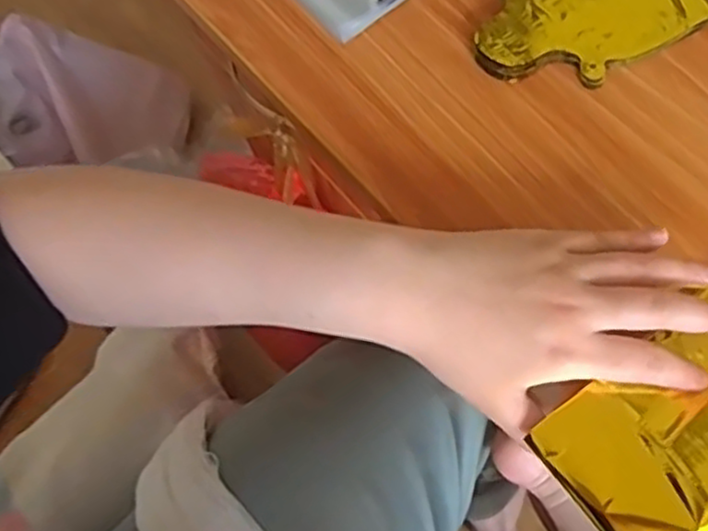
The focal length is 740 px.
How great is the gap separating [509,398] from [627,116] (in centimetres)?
19.2

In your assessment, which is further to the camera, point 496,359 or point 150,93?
point 150,93

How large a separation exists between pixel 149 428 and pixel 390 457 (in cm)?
21.6

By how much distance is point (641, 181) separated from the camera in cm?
40.6

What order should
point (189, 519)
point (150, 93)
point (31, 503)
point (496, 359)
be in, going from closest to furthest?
point (496, 359), point (189, 519), point (31, 503), point (150, 93)

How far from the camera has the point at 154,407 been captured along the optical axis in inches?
26.50

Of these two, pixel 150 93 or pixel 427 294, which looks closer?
pixel 427 294

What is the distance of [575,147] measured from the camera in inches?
16.51

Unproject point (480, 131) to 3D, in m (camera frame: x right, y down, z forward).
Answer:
(0.076, -0.079, 0.429)

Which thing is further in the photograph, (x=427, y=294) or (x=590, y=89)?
(x=590, y=89)

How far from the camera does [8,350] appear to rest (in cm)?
40.9

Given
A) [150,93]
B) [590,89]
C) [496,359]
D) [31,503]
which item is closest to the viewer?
[496,359]

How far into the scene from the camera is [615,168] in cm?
41.2

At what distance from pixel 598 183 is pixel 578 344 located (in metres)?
0.118

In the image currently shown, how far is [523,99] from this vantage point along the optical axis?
433mm

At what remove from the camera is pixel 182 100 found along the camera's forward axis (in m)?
1.345

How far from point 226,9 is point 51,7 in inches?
48.65

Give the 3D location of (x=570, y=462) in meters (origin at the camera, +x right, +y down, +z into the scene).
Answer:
(0.104, 0.095, 0.341)

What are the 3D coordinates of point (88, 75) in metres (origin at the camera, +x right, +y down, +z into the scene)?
(-0.387, -0.289, 1.238)

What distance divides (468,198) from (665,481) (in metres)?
0.182

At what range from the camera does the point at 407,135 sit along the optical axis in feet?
1.406

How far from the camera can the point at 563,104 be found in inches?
16.91

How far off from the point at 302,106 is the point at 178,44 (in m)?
1.216
